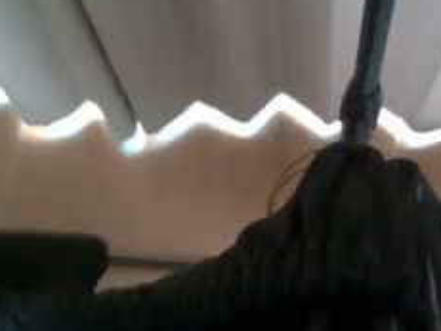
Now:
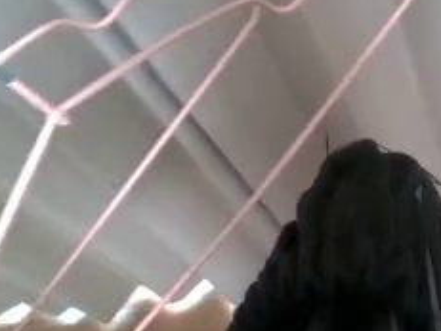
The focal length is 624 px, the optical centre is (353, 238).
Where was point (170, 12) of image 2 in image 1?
out of view
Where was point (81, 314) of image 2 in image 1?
out of view
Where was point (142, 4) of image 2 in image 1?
out of view
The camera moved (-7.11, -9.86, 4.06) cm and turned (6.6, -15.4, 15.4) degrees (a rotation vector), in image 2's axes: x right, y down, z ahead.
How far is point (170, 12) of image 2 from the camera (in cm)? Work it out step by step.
Same point in image 1: out of view, so can't triangulate
Depth by eye: about 69.7 cm
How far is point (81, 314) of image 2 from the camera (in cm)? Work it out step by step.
Same point in image 1: out of view, so can't triangulate
Depth by eye: about 150.5 cm
